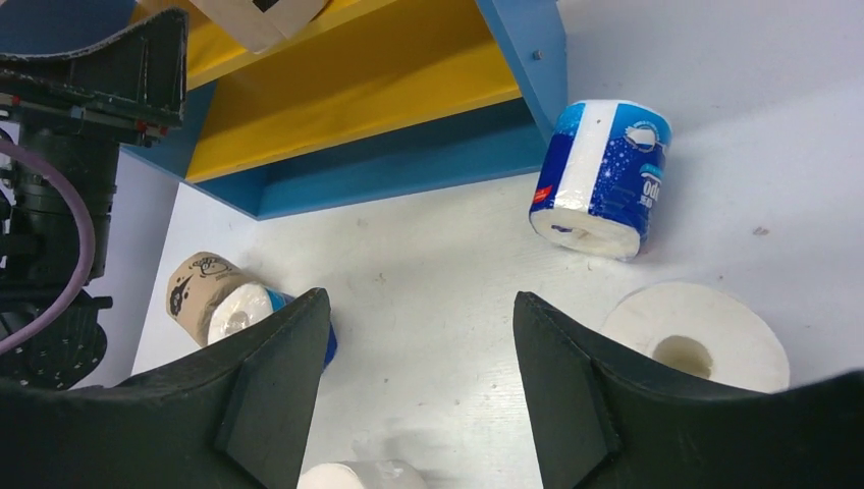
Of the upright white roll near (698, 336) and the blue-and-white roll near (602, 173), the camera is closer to the upright white roll.
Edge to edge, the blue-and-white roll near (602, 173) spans 9.9cm.
